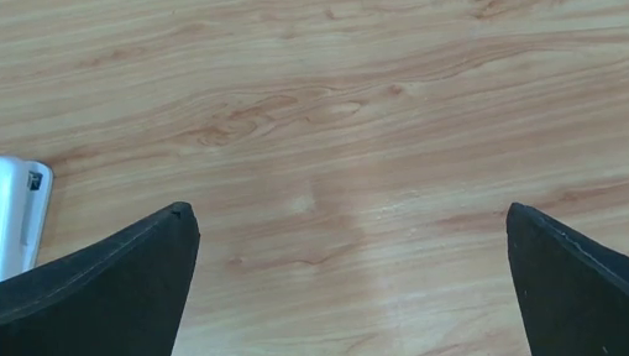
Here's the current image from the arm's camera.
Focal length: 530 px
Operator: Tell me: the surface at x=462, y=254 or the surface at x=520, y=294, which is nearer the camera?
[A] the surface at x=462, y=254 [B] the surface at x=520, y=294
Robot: B
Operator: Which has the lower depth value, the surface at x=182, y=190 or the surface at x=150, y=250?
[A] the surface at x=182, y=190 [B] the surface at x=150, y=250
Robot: B
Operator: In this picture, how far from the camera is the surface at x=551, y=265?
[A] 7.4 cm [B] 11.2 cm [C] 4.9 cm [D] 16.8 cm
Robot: B
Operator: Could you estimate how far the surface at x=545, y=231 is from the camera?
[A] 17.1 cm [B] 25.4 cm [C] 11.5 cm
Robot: C
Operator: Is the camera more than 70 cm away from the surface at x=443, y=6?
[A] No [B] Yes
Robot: A
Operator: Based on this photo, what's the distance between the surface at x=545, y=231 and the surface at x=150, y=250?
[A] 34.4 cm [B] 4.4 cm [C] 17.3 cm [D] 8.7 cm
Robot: D
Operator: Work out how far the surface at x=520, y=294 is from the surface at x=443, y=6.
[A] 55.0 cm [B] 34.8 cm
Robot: B
